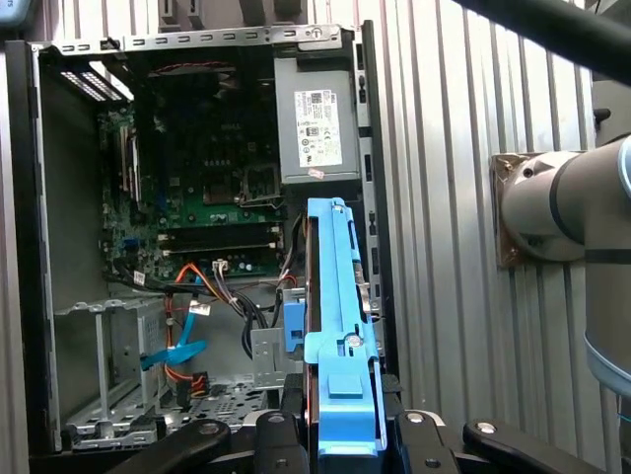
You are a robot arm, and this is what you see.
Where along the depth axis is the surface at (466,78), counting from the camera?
The camera is separated from the surface at (466,78) by 565 millimetres.
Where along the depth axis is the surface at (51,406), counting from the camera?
The camera is separated from the surface at (51,406) by 373 millimetres.
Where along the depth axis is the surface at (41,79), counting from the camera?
The camera is separated from the surface at (41,79) by 386 millimetres.
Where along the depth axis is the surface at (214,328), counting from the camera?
The camera is separated from the surface at (214,328) by 545 millimetres.
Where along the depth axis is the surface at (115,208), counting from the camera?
The camera is separated from the surface at (115,208) by 528 millimetres.
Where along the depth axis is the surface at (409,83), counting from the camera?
The camera is separated from the surface at (409,83) by 563 millimetres.
